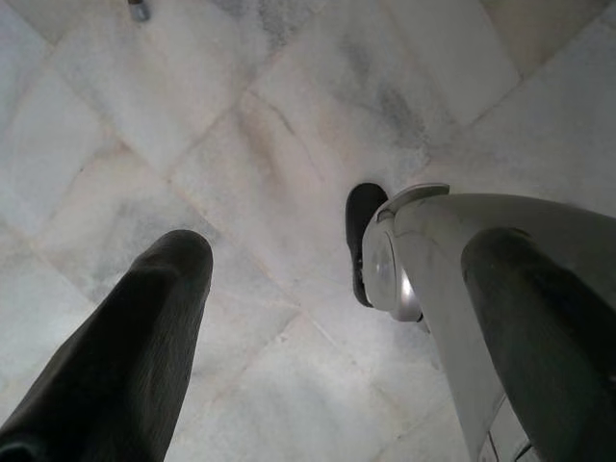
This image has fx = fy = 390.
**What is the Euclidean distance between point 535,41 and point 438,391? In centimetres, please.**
They're about 54.8 cm apart.

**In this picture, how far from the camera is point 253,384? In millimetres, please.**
Looks like 644 mm.

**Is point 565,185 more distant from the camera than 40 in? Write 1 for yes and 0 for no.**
0

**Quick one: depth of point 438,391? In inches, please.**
It's roughly 24.7 in from the lens.

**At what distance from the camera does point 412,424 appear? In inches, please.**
25.1 in, roughly.

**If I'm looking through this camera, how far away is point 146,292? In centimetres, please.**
It's roughly 7.0 cm from the lens.

